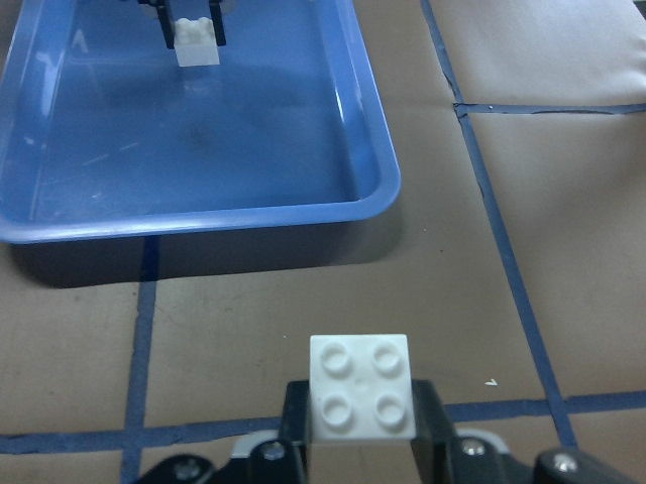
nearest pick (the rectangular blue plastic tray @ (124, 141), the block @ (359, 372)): block
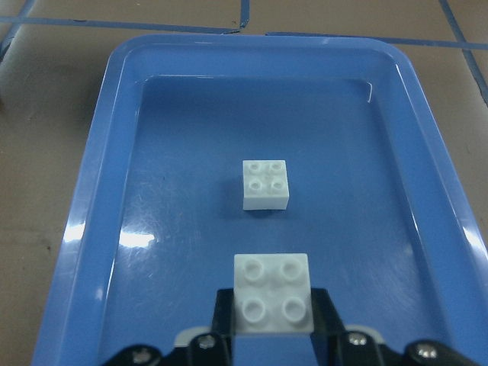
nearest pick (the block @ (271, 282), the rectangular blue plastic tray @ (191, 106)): block
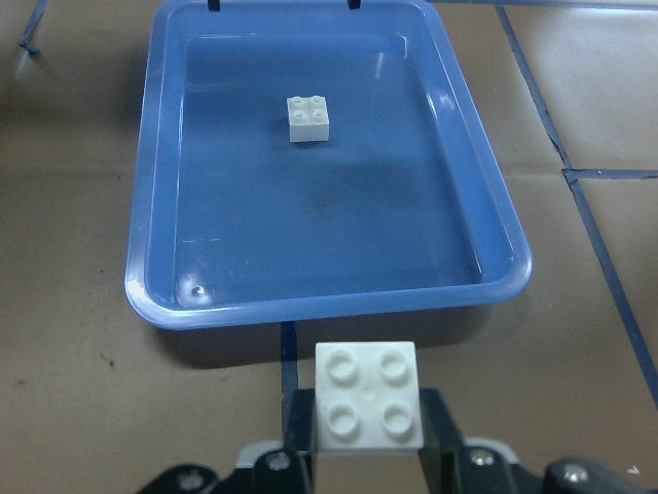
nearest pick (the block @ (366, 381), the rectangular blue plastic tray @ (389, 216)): block
